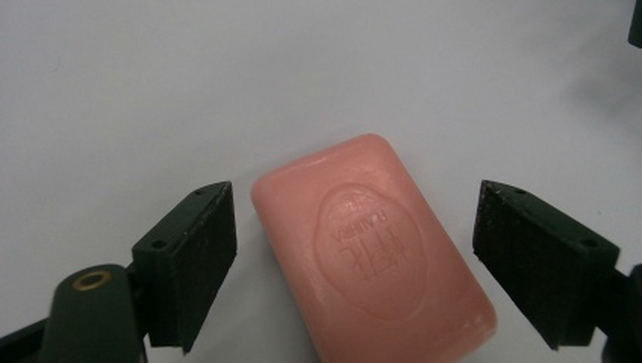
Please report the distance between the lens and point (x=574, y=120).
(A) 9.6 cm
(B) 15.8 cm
(B) 15.8 cm
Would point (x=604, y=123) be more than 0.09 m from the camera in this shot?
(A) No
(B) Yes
(B) Yes
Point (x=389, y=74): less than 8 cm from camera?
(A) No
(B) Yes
(A) No
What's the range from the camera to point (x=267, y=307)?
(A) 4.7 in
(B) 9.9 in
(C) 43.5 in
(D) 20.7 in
(A) 4.7 in
